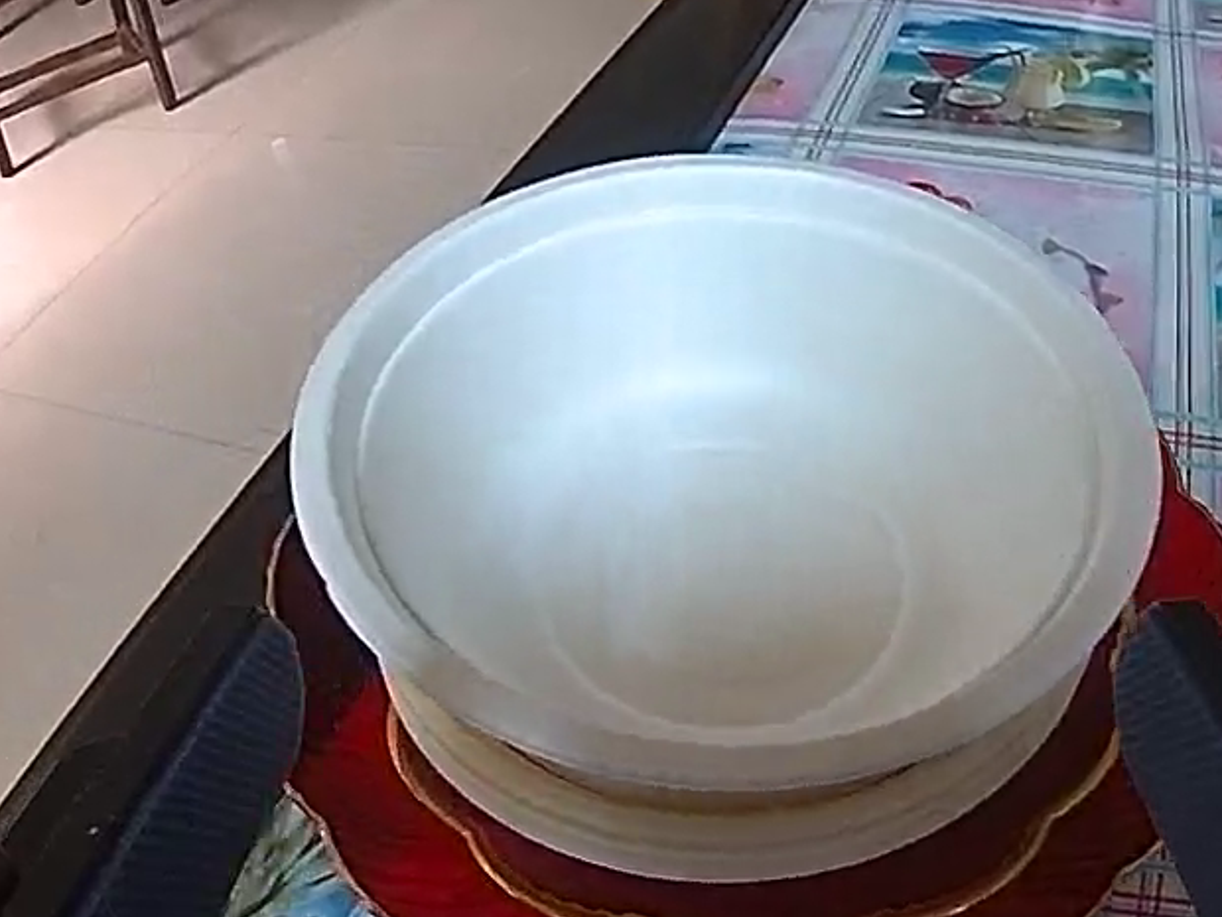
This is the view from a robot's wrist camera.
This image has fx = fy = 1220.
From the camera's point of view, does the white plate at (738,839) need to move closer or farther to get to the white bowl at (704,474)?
farther
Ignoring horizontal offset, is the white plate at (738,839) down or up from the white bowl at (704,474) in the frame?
down
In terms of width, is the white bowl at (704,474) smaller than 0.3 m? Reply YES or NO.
YES
